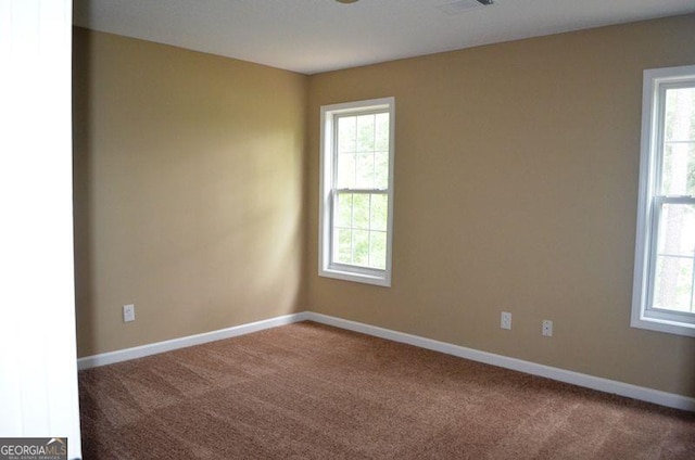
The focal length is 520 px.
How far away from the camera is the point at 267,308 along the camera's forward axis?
4.98 meters

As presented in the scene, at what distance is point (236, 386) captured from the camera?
3506 millimetres

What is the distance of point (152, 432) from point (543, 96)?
3338mm

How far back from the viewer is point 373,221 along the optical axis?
4875mm

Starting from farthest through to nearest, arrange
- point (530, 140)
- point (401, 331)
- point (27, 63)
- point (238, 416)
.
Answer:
1. point (401, 331)
2. point (530, 140)
3. point (238, 416)
4. point (27, 63)

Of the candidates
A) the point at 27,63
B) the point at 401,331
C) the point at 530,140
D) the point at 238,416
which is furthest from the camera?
the point at 401,331

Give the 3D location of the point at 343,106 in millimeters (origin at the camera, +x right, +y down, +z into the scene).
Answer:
(-36, -1176, 4918)

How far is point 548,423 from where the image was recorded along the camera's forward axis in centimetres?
300

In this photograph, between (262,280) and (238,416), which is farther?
(262,280)

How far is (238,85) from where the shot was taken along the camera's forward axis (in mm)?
4602

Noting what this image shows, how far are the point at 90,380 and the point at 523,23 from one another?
12.4ft

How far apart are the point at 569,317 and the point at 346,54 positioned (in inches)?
107

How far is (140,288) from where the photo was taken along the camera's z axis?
4062mm

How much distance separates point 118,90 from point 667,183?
387 cm

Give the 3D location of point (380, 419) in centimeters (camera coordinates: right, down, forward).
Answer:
(19, 111, 302)

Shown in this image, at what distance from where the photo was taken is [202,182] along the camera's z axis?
441 cm

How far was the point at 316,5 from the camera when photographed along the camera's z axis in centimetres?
316

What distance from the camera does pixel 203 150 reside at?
14.4 ft

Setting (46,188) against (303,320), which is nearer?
(46,188)

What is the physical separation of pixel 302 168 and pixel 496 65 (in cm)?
216

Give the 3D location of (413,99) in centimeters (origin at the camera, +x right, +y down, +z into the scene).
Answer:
(56, -112, 443)

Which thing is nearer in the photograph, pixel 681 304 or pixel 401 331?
pixel 681 304

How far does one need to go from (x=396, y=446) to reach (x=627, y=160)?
2326mm
